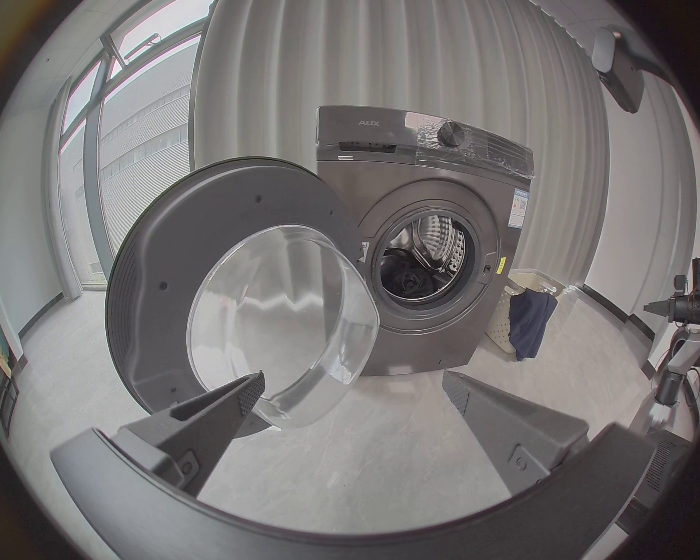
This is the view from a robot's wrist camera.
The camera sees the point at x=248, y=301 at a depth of 21 centimetres.
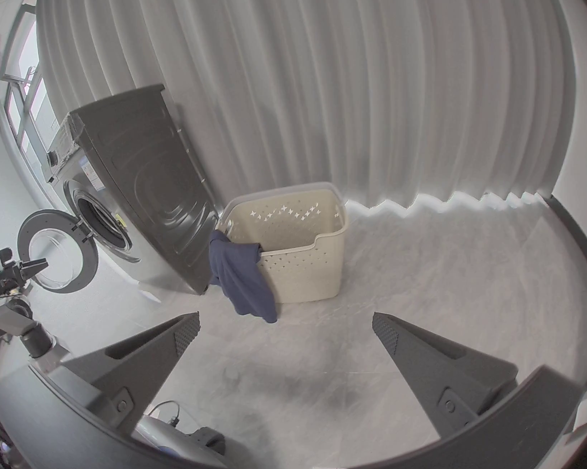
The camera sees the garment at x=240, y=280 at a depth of 49 centimetres.
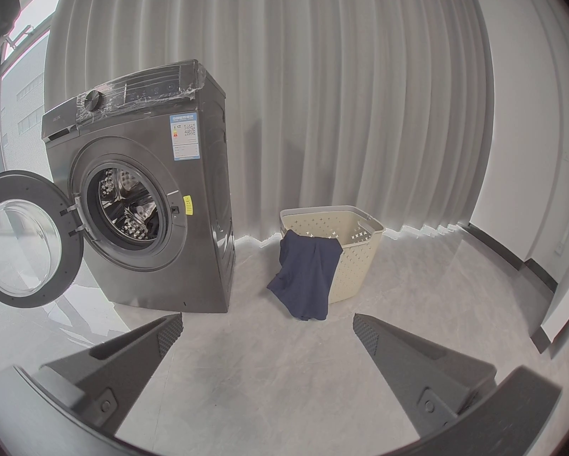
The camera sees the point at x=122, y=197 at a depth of 67 centimetres.
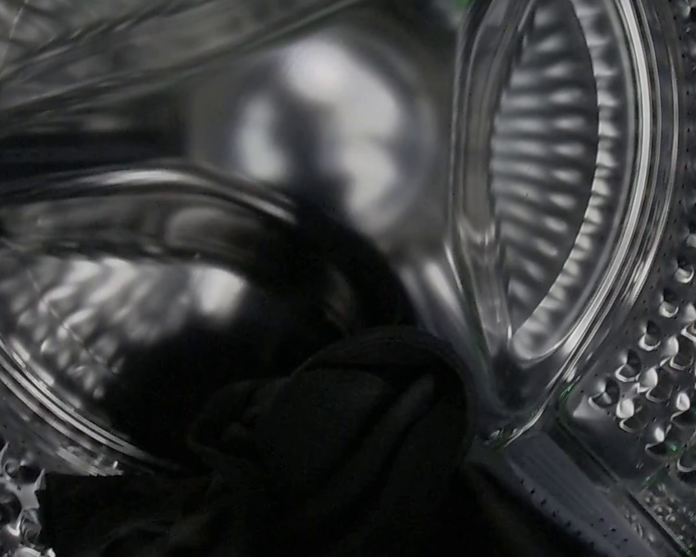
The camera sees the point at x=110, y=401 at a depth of 18 centimetres.
